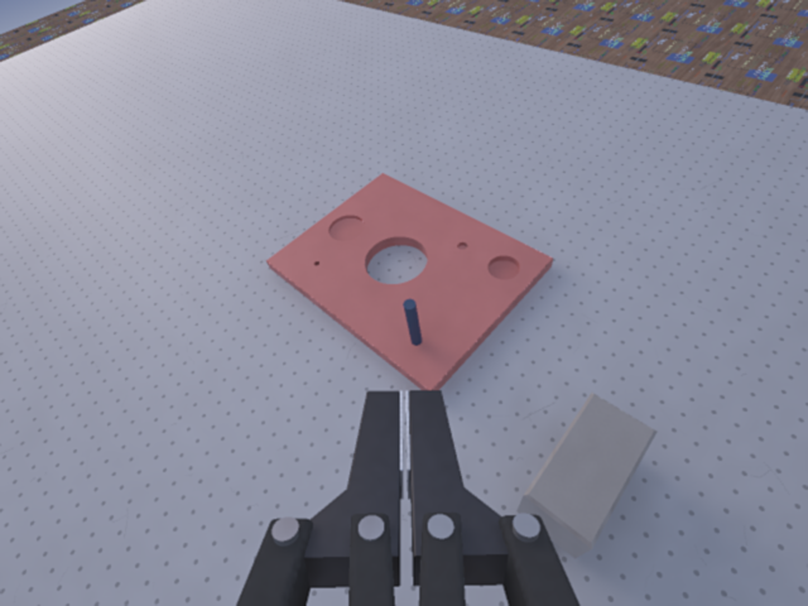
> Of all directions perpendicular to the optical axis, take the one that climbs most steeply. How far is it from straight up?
around 53°
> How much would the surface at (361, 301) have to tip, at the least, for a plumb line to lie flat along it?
around 90°
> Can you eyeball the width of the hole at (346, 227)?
around 1 in
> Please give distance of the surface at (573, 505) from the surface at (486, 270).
around 6 in
